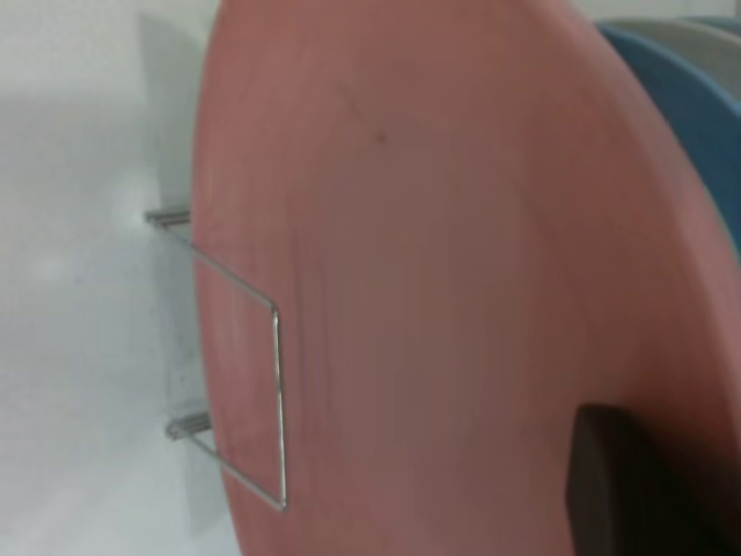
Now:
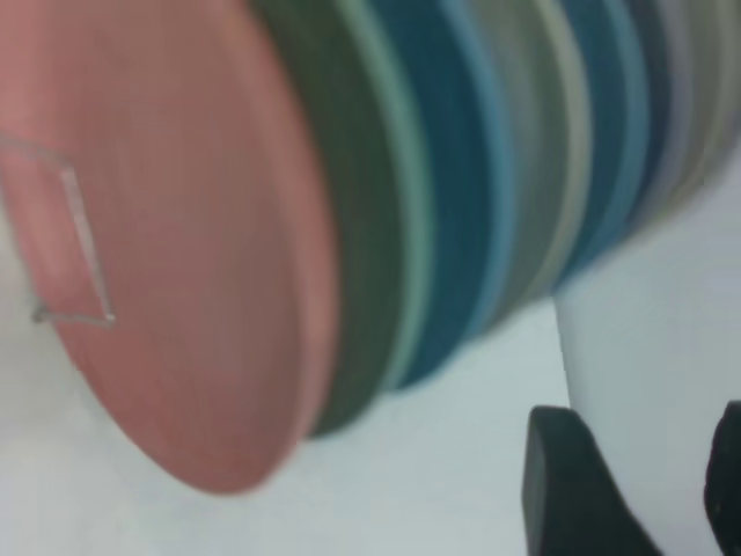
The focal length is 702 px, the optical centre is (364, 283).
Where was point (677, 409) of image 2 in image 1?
out of view
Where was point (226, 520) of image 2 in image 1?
out of view
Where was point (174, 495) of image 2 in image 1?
out of view
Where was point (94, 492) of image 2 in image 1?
out of view
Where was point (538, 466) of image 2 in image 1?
on the gripper
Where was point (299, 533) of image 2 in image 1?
out of view
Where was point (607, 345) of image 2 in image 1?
out of view
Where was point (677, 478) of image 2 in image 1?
out of view
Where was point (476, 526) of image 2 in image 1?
out of view
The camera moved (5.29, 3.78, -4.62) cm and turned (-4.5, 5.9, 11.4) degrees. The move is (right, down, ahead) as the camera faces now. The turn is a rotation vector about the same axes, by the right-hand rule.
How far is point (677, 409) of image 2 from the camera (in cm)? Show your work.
Same point in image 1: out of view, so can't triangulate
Depth by eye ≈ 57.5 cm
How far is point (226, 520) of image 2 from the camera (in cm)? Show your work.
Same point in image 1: out of view, so can't triangulate
Depth by eye ≈ 40.5 cm
